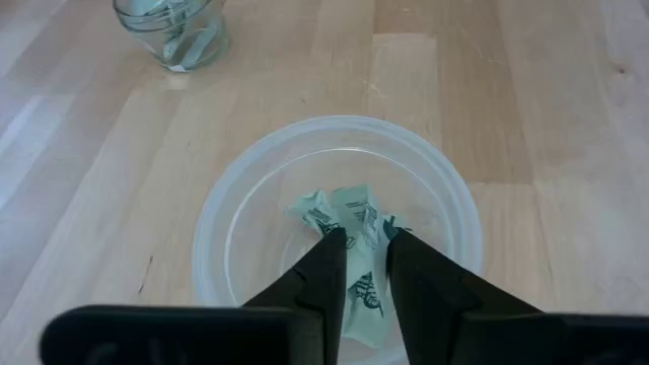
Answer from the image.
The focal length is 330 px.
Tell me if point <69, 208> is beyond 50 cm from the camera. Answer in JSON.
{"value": false}
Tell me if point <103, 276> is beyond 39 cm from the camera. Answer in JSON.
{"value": false}
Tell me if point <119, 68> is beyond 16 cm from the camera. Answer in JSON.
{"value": true}
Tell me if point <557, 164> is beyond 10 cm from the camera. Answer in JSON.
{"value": true}
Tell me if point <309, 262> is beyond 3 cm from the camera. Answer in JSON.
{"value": true}
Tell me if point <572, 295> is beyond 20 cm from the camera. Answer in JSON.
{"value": false}
